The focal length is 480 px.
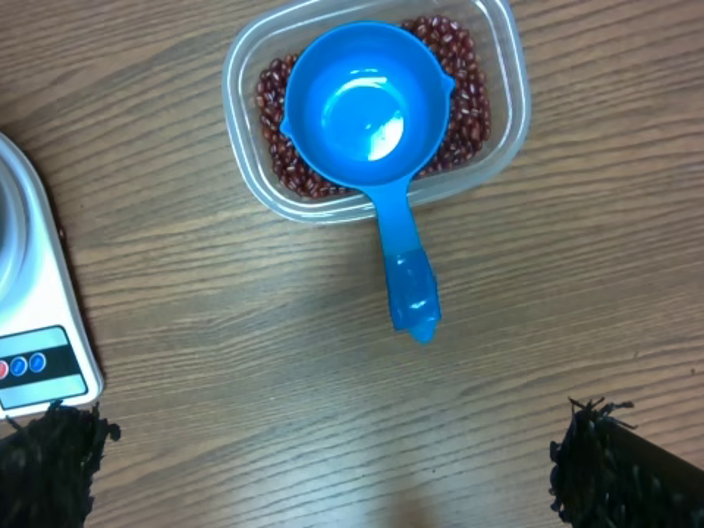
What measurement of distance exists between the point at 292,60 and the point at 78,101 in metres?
0.160

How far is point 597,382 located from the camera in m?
0.352

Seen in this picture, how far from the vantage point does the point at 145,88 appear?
320mm

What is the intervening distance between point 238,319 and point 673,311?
0.312 m

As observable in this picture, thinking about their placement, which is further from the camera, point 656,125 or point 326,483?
point 326,483

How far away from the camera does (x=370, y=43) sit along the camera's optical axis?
0.263 meters

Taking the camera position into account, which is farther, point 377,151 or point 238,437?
point 238,437

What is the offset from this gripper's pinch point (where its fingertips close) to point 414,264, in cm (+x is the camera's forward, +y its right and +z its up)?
(15.3, 3.6, 3.4)

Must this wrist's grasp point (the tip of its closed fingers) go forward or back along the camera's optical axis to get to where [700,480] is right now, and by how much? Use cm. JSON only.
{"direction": "back", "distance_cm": 2.7}

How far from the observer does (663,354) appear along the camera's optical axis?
350 millimetres

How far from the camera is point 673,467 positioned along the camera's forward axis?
0.071m

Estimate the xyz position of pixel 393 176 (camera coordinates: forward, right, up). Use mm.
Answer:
(263, 23, 48)

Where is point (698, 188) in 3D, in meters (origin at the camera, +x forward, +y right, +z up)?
(0.333, 0.238, 0.052)

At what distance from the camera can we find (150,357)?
1.135 ft

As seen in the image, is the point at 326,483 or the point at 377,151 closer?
the point at 377,151

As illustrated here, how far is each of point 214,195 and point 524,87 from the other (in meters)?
0.208

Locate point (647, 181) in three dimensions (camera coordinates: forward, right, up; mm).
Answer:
(332, 203, 57)

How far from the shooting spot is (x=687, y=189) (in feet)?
1.093

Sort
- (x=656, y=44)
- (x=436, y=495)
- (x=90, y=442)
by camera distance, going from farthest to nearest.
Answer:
(x=436, y=495), (x=656, y=44), (x=90, y=442)

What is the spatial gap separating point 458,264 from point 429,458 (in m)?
0.148

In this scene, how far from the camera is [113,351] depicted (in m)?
0.345

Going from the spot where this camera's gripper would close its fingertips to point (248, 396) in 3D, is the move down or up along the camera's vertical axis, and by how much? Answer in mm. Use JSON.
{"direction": "down", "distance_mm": 64}

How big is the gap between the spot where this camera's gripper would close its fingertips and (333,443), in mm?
281

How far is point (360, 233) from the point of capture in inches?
13.20

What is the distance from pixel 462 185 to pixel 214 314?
0.640ft

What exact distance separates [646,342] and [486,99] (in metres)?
0.214

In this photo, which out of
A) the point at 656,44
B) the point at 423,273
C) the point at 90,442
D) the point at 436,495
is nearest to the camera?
the point at 90,442
